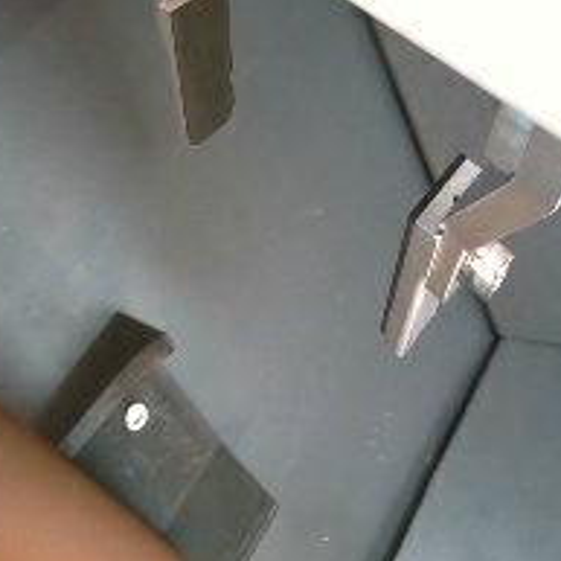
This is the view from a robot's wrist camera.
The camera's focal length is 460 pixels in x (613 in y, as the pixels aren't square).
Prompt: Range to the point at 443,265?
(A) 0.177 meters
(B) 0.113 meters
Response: B

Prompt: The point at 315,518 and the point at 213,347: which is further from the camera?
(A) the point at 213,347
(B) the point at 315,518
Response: B

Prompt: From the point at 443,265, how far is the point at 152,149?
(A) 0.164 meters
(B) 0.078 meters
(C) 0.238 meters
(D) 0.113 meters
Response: A

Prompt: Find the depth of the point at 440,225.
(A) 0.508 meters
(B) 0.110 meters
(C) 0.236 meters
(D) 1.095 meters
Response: B

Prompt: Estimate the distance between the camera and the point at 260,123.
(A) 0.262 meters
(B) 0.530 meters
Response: A

